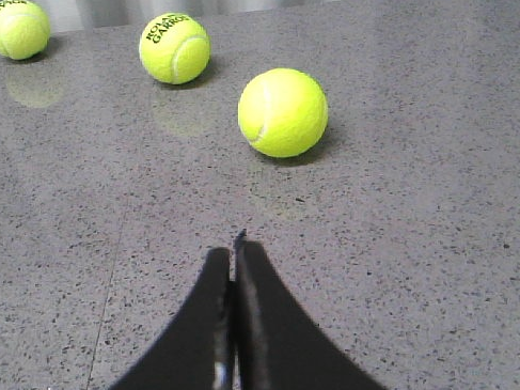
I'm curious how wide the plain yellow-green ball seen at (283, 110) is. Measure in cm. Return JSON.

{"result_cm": 6.4}

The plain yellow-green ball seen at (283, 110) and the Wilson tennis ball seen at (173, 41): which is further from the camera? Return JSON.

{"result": "Wilson tennis ball"}

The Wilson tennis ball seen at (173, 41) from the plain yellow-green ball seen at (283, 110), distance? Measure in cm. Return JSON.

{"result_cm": 15.7}

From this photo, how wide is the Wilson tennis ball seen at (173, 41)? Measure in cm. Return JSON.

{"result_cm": 6.6}

